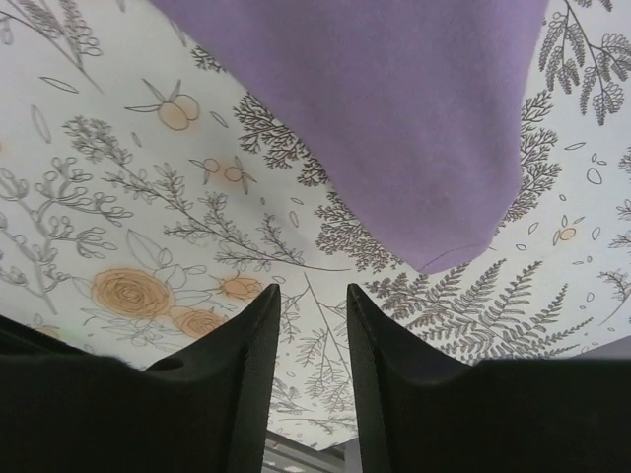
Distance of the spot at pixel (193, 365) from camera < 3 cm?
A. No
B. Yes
A

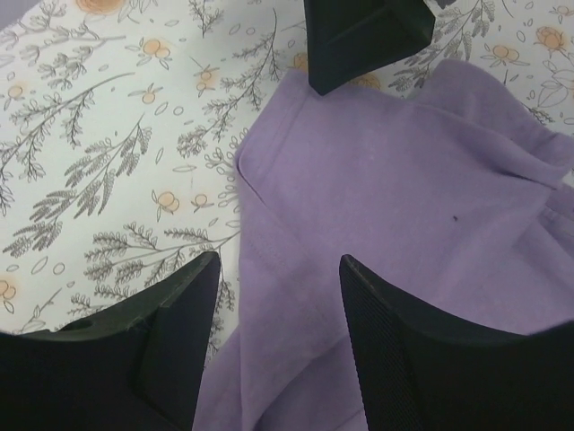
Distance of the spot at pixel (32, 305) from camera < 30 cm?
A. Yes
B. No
A

